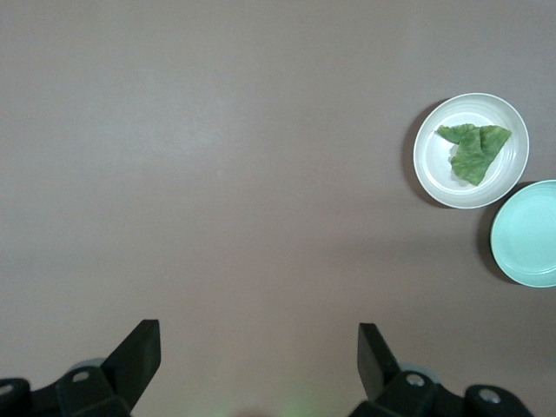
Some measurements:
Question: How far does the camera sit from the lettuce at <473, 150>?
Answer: The depth is 58.3 cm.

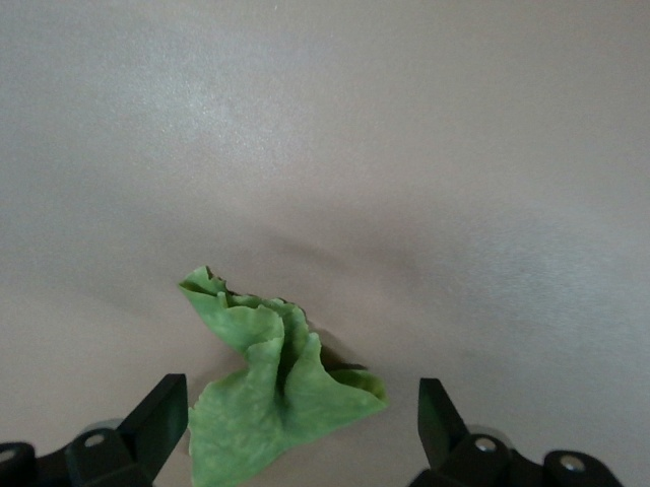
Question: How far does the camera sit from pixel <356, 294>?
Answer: The depth is 20.7 cm.

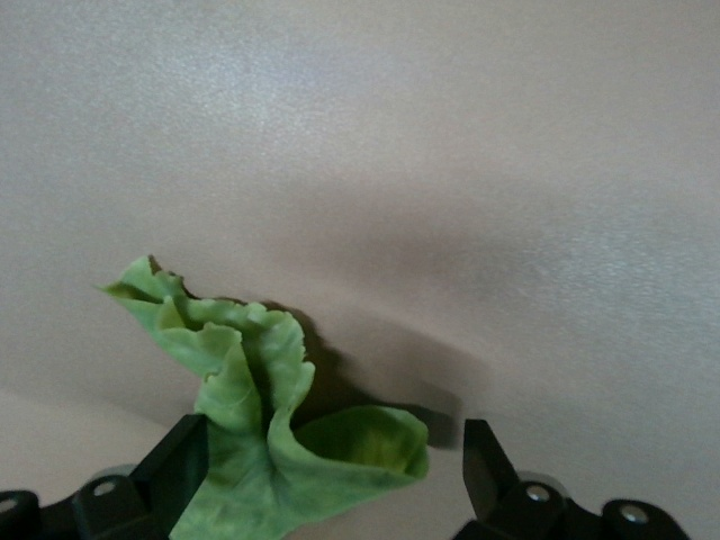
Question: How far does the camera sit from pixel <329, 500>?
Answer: The depth is 14.1 cm.

